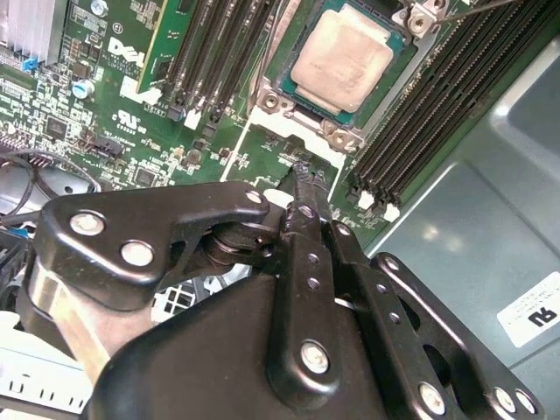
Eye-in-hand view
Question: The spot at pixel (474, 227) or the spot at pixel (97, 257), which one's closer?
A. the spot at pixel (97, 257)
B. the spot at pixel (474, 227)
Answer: A

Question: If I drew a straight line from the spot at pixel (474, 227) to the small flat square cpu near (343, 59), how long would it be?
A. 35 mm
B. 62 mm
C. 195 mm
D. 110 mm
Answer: D

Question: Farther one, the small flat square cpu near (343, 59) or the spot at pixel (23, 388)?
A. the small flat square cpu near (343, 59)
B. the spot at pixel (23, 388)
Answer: B

